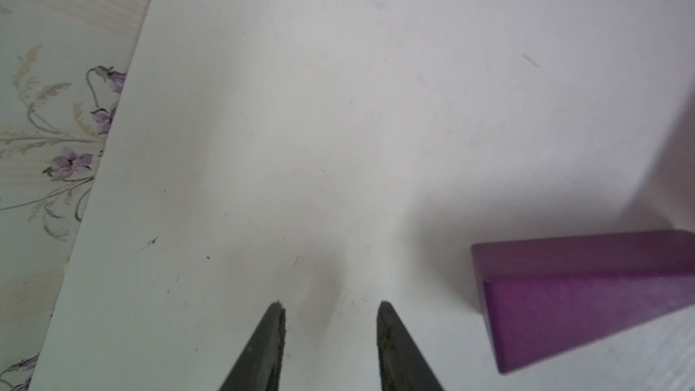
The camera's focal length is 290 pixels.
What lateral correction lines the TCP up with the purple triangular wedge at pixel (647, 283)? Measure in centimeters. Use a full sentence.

I need to move sideways to line up with the purple triangular wedge at pixel (647, 283), and the move is 7.4cm right.

